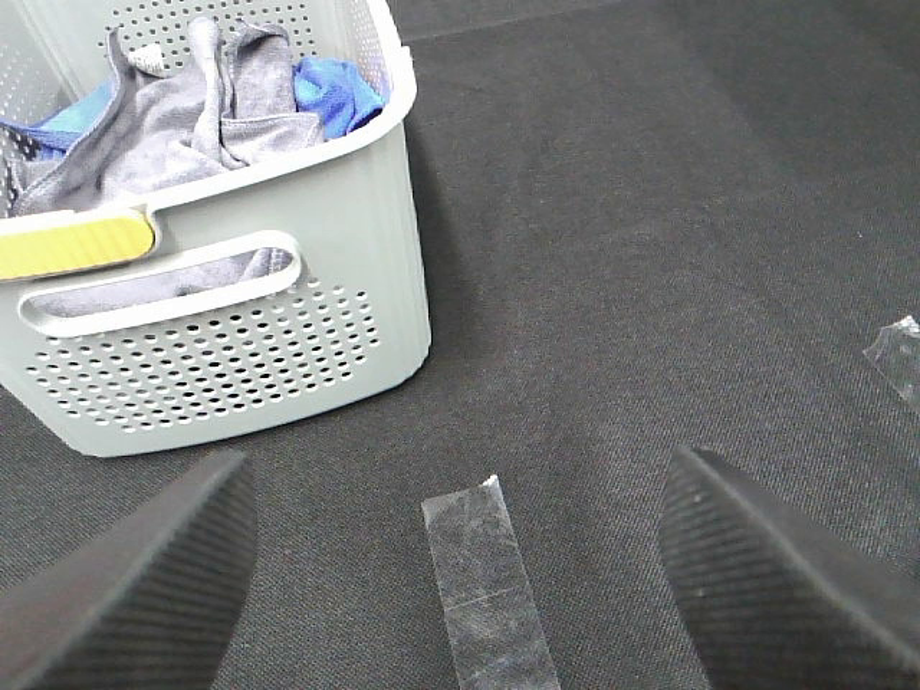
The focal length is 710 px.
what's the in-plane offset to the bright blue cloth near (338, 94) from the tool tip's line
7.7 cm left, then 3.9 cm up
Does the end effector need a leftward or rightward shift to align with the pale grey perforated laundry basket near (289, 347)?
Left
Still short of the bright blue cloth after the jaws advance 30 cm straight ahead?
Yes
